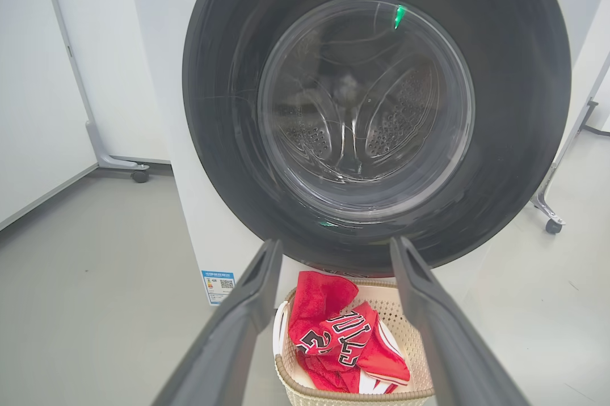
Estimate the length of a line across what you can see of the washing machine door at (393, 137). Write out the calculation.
True size ~ 46.3 cm
Opposite edges: (191, 137), (561, 137)
Size in the image = 561 - 191 = 370 px
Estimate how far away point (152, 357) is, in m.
0.534
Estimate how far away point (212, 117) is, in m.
0.368
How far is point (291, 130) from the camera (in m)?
0.444
